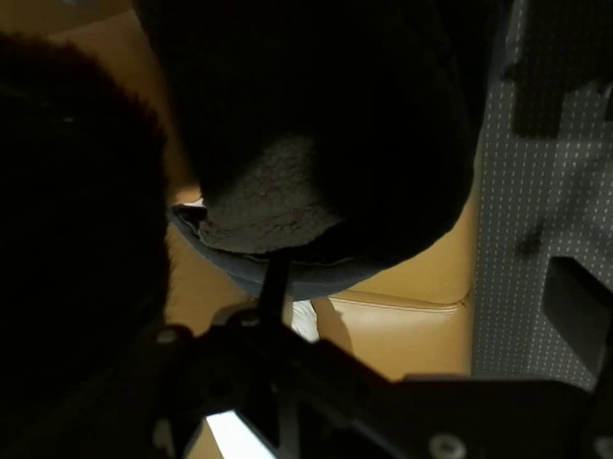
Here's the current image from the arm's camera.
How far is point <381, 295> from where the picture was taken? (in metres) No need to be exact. 1.11 metres
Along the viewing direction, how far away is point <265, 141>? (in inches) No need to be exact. 10 inches
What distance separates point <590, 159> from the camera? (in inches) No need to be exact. 47 inches
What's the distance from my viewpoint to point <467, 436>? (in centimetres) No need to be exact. 7 centimetres
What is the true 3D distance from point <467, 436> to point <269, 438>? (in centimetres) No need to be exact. 5 centimetres
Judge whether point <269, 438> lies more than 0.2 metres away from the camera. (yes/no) No
